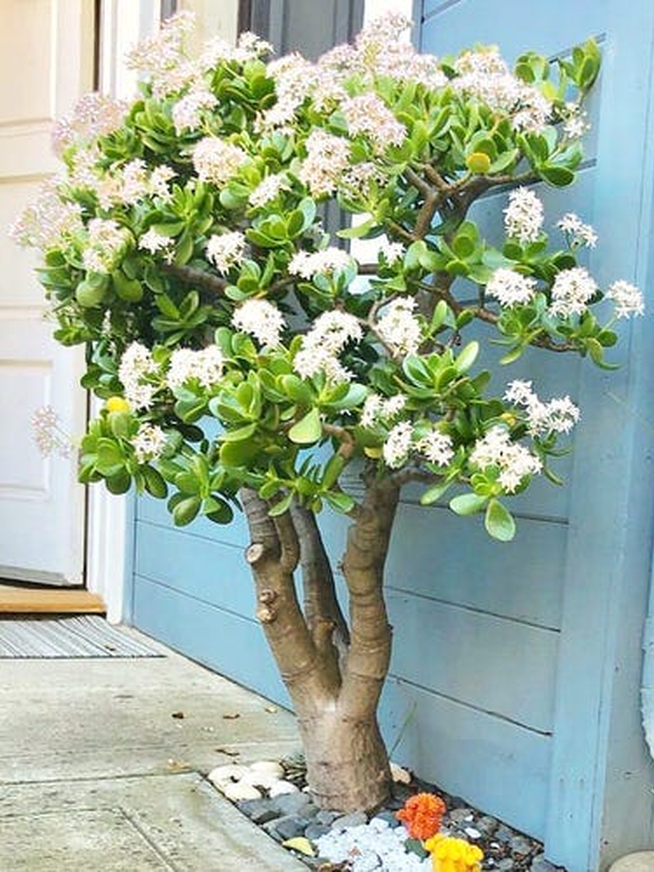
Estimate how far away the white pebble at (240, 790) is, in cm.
164.8
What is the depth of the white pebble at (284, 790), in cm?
167.0
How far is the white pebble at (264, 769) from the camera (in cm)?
175.9
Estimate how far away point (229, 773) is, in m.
1.720
